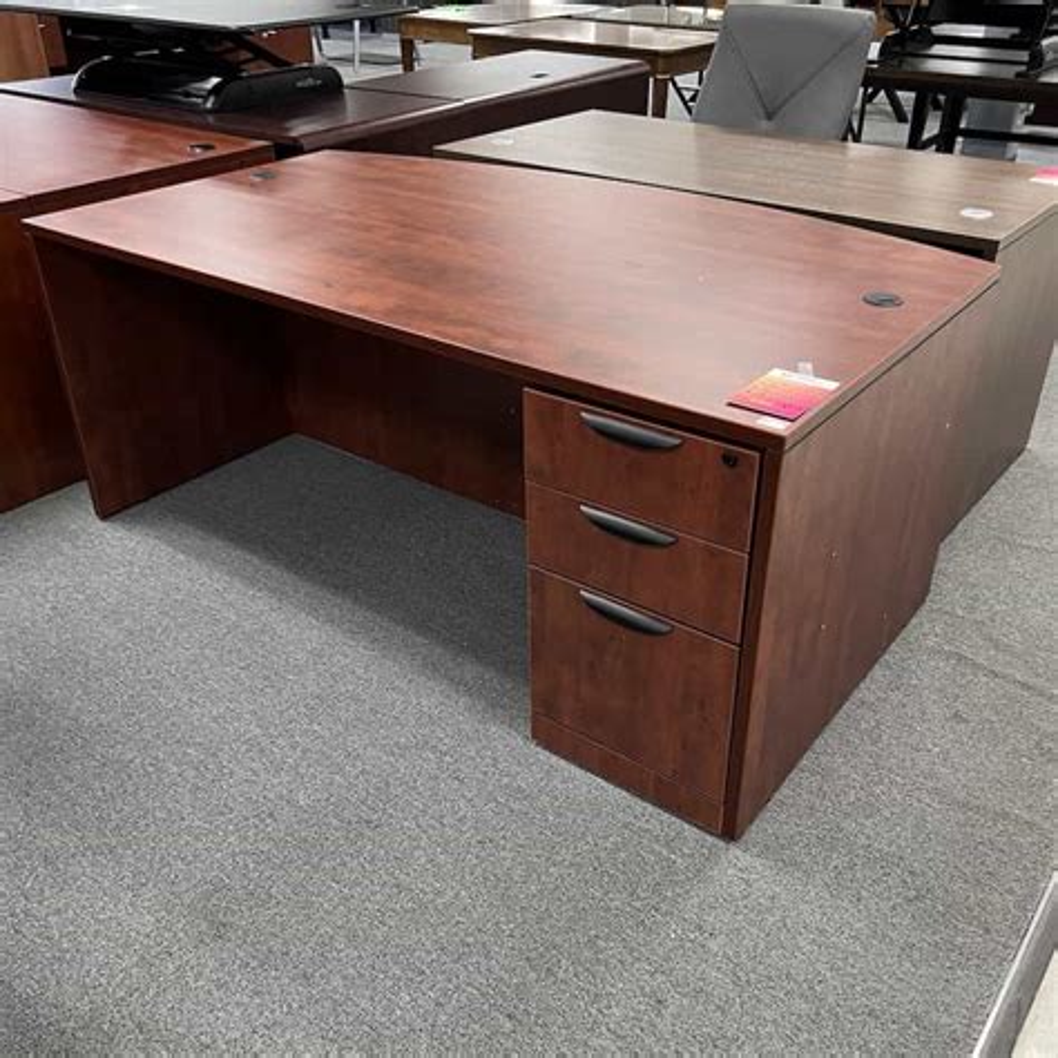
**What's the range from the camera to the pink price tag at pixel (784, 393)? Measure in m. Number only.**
2.13

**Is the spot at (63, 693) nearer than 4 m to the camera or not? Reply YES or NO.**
YES

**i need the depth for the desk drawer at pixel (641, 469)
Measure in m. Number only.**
2.21

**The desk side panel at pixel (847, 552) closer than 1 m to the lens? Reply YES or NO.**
NO

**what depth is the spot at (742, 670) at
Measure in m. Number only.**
2.25

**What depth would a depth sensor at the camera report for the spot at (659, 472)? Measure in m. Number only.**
2.19

